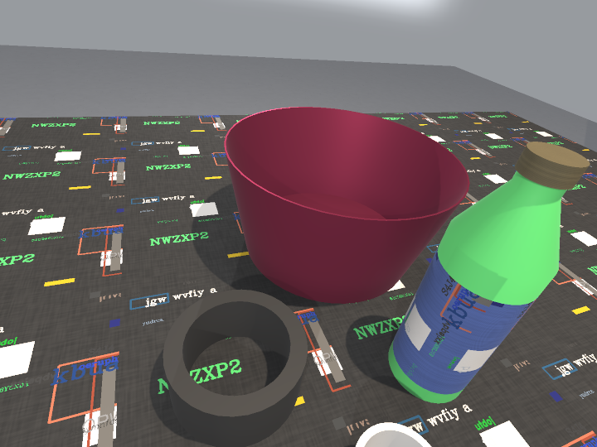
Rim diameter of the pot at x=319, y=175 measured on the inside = 241 millimeters
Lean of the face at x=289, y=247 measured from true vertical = 11 deg
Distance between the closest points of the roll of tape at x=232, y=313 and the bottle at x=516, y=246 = 81 millimeters
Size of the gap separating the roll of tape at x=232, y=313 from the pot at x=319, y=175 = 42 millimeters
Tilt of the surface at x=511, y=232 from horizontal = 64 deg
